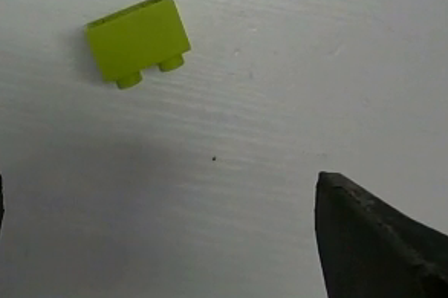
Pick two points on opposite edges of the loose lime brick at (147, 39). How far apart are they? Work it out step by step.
Real size ≈ 3.2 cm
Opposite edges: (93, 61), (183, 25)
Apparent size = sqrt((183 - 93)^2 + (61 - 25)^2) = 97 px
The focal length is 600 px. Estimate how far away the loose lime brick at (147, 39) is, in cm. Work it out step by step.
Distance from the camera = focal length * real size / apparent size = 600 * 3.2 / 97 = 19.8 cm
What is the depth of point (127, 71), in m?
0.203
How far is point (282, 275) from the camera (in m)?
0.263
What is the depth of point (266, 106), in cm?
24.5
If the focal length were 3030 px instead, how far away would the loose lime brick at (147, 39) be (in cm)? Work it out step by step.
Distance from the camera = focal length * real size / apparent size = 3030 * 3.2 / 97 = 100.0 cm
